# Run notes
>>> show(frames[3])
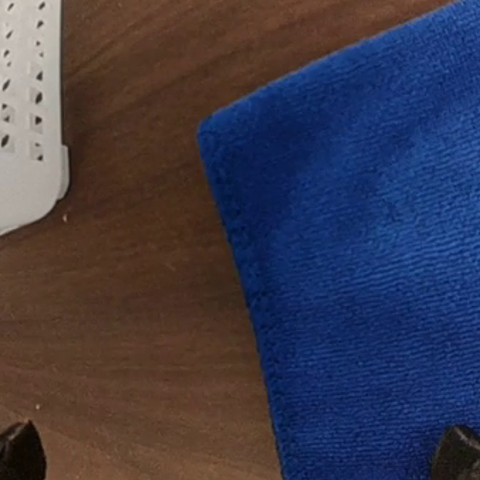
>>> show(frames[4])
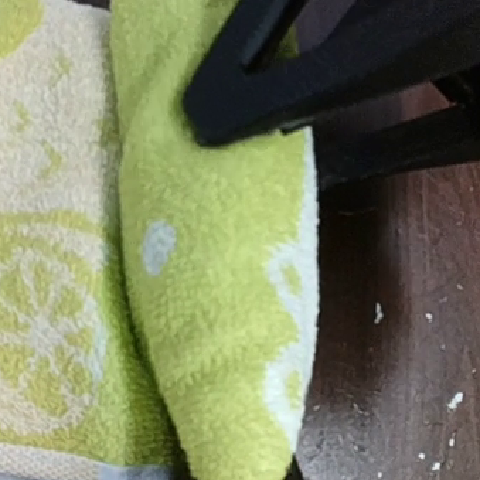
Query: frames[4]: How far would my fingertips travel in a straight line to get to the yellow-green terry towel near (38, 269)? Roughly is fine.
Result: about 6 centimetres
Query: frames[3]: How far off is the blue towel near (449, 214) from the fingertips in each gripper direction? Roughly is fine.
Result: 5 centimetres to the right / 5 centimetres up / 3 centimetres forward
